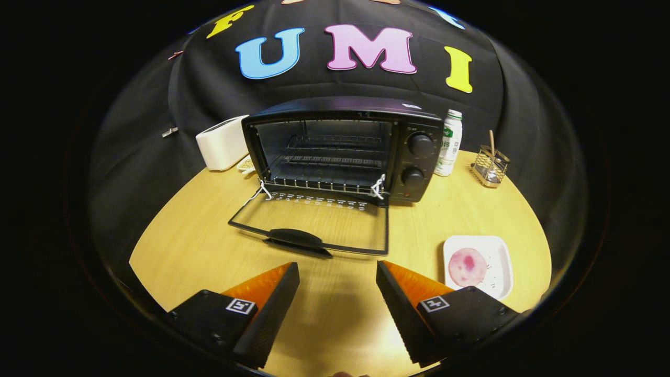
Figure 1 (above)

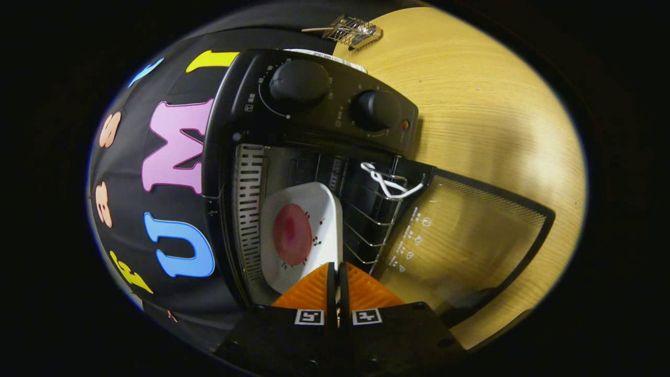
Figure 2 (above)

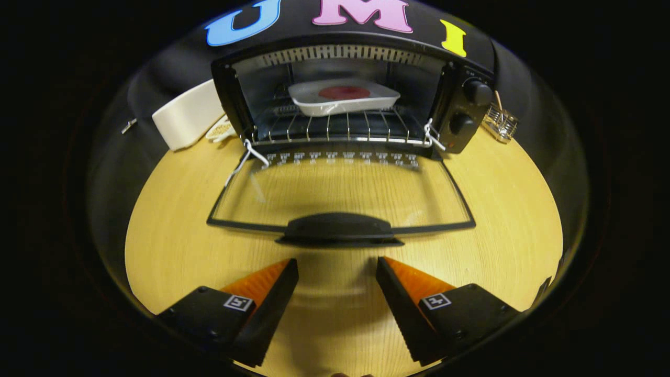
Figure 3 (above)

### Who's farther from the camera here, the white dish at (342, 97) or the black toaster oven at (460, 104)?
The white dish, by depth.

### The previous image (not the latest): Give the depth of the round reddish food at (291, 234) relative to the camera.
Around 7.7 in.

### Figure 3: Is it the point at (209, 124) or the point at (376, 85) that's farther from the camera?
Farther: the point at (209, 124)

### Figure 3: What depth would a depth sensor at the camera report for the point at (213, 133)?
Somewhere near 11.3 in.

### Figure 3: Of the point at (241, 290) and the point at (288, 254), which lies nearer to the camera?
The point at (241, 290), by the look of it.

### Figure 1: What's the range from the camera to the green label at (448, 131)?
12.9 in.

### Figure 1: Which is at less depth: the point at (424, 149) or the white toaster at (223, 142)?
The point at (424, 149) is closer to the camera.

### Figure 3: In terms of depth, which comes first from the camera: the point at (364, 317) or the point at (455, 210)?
Closer: the point at (364, 317)

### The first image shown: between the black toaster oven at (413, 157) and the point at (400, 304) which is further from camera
My answer is the black toaster oven at (413, 157).

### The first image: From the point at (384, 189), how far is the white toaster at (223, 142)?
Just about 19.0 in.

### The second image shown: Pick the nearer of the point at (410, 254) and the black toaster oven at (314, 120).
The black toaster oven at (314, 120) is in front.

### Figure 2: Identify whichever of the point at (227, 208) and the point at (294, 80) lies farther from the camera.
The point at (227, 208).

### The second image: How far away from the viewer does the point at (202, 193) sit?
The point at (202, 193) sits about 3.1 in away.

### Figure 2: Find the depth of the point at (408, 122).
5.6 in or so.

